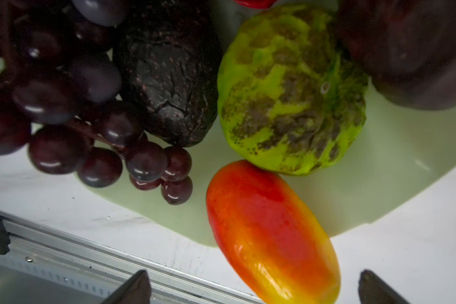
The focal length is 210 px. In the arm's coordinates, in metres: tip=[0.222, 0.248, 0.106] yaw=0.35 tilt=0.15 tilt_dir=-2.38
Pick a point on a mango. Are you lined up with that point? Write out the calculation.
Mango: pixel (272, 240)
Going straight down, the gripper lands at: (249, 282)
Gap right in the image: about 0.009 m
Gap up in the image: about 0.022 m
Image right, in the arm's axes = (cos(yaw), sin(yaw)) = (cos(0.35), sin(0.35)) = (0.939, 0.343)
Image up, in the arm's axes = (-sin(yaw), cos(yaw)) = (-0.343, 0.939)
Move = gap right * image right + gap up * image up = 0.009 * (0.939, 0.343) + 0.022 * (-0.343, 0.939) = (0.001, 0.024) m
New position = tip + move = (0.222, 0.248) + (0.001, 0.024) = (0.223, 0.272) m
Distance to move = sqrt(0.001^2 + 0.024^2) = 0.024 m
Lined up (within 0.02 m)? 0.024 >= 0.02, so no
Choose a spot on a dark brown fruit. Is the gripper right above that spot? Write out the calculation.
Dark brown fruit: pixel (169, 72)
Going straight down, the gripper lands at: (249, 282)
Gap right in the image: about -0.040 m
Gap up in the image: about 0.075 m
Image right, in the arm's axes = (cos(yaw), sin(yaw)) = (cos(0.35), sin(0.35)) = (0.939, 0.343)
Image up, in the arm's axes = (-sin(yaw), cos(yaw)) = (-0.343, 0.939)
Move = gap right * image right + gap up * image up = -0.040 * (0.939, 0.343) + 0.075 * (-0.343, 0.939) = (-0.063, 0.057) m
New position = tip + move = (0.222, 0.248) + (-0.063, 0.057) = (0.159, 0.305) m
Distance to move = sqrt((-0.063)^2 + 0.057^2) = 0.085 m
Lined up (within 0.02 m)? 0.085 >= 0.02, so no
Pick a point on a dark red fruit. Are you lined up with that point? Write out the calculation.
Dark red fruit: pixel (443, 39)
Going straight down, the gripper lands at: (249, 282)
Gap right in the image: about 0.044 m
Gap up in the image: about 0.089 m
Image right, in the arm's axes = (cos(yaw), sin(yaw)) = (cos(0.35), sin(0.35)) = (0.939, 0.343)
Image up, in the arm's axes = (-sin(yaw), cos(yaw)) = (-0.343, 0.939)
Move = gap right * image right + gap up * image up = 0.044 * (0.939, 0.343) + 0.089 * (-0.343, 0.939) = (0.011, 0.099) m
New position = tip + move = (0.222, 0.248) + (0.011, 0.099) = (0.233, 0.347) m
Distance to move = sqrt(0.011^2 + 0.099^2) = 0.100 m
Lined up (within 0.02 m)? 0.100 >= 0.02, so no
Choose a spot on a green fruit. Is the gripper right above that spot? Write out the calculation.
Green fruit: pixel (292, 88)
Going straight down, the gripper lands at: (249, 282)
Gap right in the image: about 0.013 m
Gap up in the image: about 0.073 m
Image right, in the arm's axes = (cos(yaw), sin(yaw)) = (cos(0.35), sin(0.35)) = (0.939, 0.343)
Image up, in the arm's axes = (-sin(yaw), cos(yaw)) = (-0.343, 0.939)
Move = gap right * image right + gap up * image up = 0.013 * (0.939, 0.343) + 0.073 * (-0.343, 0.939) = (-0.013, 0.073) m
New position = tip + move = (0.222, 0.248) + (-0.013, 0.073) = (0.209, 0.321) m
Distance to move = sqrt((-0.013)^2 + 0.073^2) = 0.074 m
Lined up (within 0.02 m)? 0.074 >= 0.02, so no
